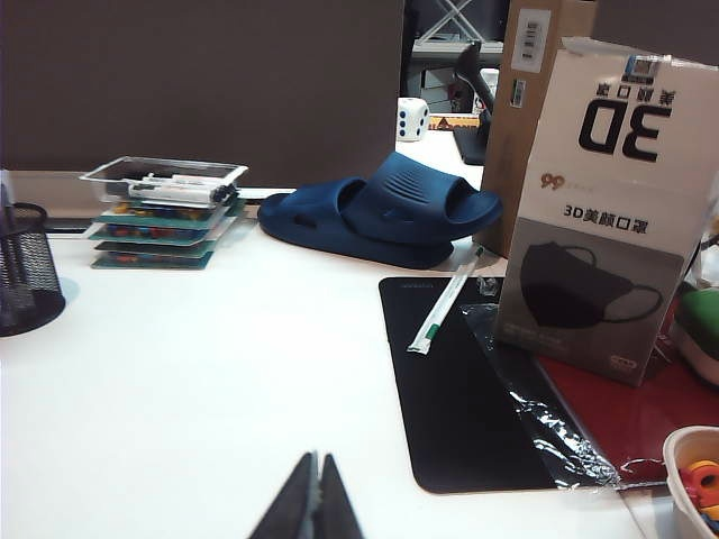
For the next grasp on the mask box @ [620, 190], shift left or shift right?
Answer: From what I can see, right.
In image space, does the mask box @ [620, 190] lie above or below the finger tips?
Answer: The mask box @ [620, 190] appears above the finger tips in the image.
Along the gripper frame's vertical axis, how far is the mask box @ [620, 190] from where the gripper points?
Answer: Go 6.2 centimeters down.
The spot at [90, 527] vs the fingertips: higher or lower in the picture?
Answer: The spot at [90, 527] is lower in the picture.
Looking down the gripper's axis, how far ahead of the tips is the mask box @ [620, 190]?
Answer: 28.3 centimeters or so.
